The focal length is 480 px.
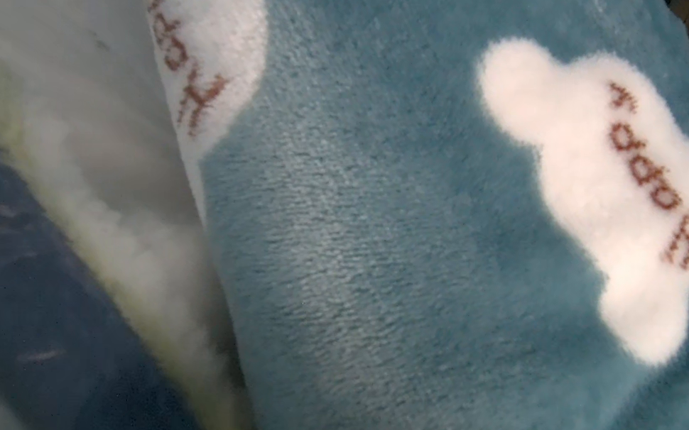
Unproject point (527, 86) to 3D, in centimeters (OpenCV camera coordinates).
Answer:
(4.2, -2.7, 10.6)

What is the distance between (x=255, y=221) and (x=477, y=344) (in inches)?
1.89

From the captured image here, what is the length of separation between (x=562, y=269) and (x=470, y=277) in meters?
0.022

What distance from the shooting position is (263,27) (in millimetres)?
99

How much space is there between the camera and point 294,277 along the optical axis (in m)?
0.091

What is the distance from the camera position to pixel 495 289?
9.2 centimetres

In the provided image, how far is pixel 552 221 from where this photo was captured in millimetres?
99

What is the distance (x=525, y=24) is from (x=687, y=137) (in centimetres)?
5.5

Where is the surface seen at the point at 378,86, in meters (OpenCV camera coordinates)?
(0.008, -0.024, 0.099)

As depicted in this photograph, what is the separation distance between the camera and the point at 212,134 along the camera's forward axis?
0.320ft

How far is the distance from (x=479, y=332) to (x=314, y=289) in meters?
0.033

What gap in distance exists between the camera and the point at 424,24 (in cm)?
10.3

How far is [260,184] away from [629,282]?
0.275 ft

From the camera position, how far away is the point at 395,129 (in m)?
0.097

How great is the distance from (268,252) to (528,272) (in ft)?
0.173

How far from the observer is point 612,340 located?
9.7cm

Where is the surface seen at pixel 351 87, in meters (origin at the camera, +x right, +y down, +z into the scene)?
(0.002, -0.024, 0.098)

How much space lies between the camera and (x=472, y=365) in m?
0.087
